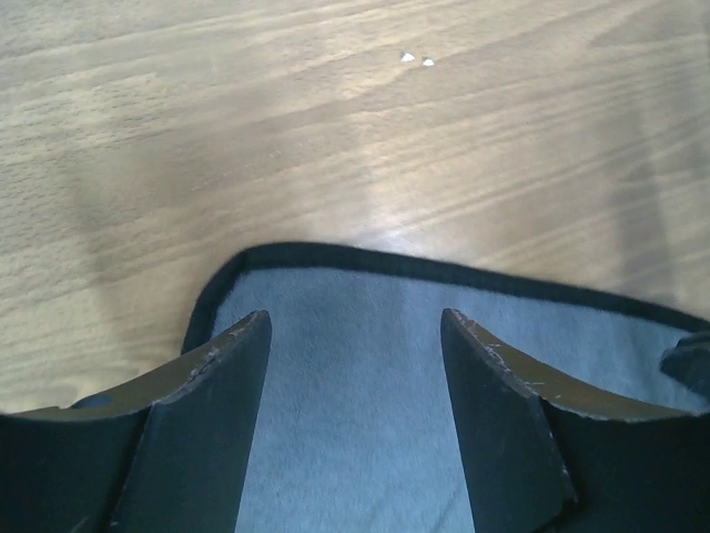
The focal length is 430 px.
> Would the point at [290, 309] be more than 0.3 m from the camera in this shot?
no
